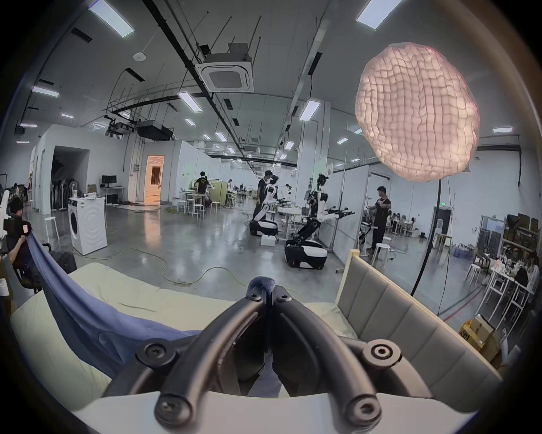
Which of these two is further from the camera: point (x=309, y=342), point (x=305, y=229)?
point (x=305, y=229)

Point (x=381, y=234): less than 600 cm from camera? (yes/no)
Yes.

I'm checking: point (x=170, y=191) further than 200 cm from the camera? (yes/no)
Yes.

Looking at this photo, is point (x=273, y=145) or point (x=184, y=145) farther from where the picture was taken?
Probably point (x=273, y=145).

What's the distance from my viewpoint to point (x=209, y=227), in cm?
The depth is 412 cm.

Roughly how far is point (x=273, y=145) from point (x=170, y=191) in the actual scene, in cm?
Roughly 507 cm in a straight line.

